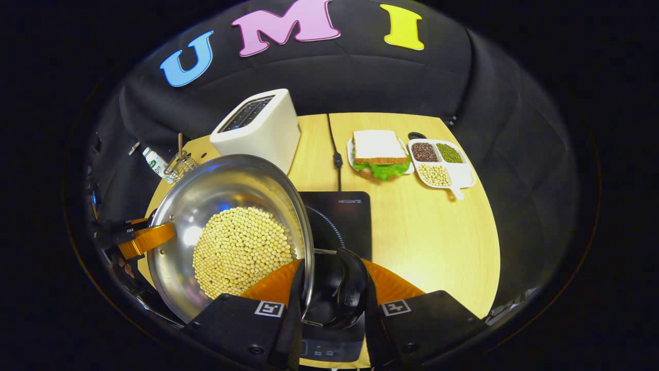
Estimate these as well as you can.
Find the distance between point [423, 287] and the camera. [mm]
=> Its depth is about 188 millimeters.
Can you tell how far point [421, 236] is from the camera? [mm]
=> It's roughly 243 millimeters from the lens.
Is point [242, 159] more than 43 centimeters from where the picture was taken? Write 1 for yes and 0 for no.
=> 0
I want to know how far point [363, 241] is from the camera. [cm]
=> Point [363, 241] sits about 21.7 centimeters away.
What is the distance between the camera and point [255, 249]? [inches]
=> Estimated at 6.9 inches.
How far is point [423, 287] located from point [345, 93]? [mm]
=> Just about 705 millimeters.
